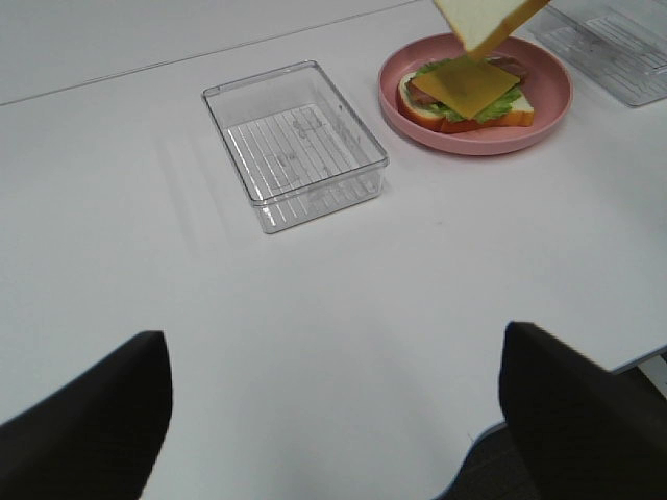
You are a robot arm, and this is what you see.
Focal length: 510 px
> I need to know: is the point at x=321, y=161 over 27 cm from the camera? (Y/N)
Y
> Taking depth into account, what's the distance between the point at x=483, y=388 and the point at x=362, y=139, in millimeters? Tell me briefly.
Going straight from the point at x=483, y=388 to the point at x=362, y=139 covers 259 mm.
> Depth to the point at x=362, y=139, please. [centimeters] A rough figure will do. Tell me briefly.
The z-distance from the camera to the point at x=362, y=139 is 51 cm.
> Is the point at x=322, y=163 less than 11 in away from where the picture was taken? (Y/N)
N
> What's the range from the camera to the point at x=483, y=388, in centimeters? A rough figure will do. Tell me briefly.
Seen from the camera, the point at x=483, y=388 lies at a depth of 37 cm.
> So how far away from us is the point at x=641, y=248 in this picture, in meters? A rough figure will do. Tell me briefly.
The depth of the point at x=641, y=248 is 0.44 m.
